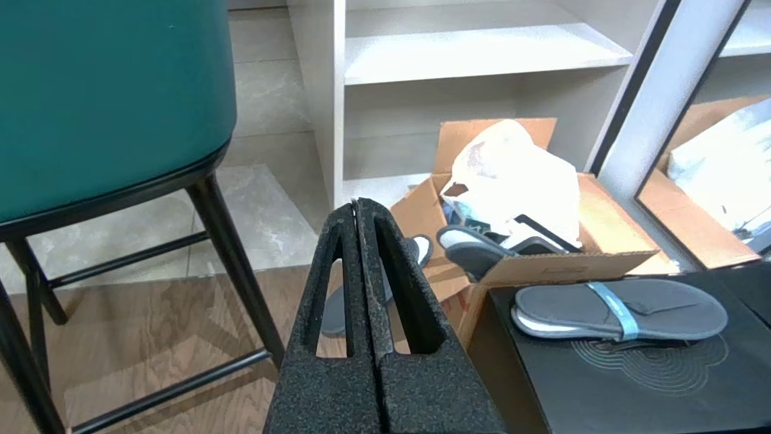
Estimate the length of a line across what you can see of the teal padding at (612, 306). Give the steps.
Actual span ≈ 9.2 cm
Endpoints: (599, 282), (632, 339)
Span in the image = √((632 − 599)² + (339 − 282)²) = 66 px
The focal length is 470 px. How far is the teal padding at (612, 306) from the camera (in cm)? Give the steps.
Depth = focal length × actual span ÷ span in the image = 470 × 9.2 ÷ 66 = 65.5 cm
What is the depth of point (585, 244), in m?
0.877
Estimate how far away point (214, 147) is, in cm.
50.6
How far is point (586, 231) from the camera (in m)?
0.876
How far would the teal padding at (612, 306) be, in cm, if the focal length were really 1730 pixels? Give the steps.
Depth = focal length × actual span ÷ span in the image = 1730 × 9.2 ÷ 66 = 241.2 cm
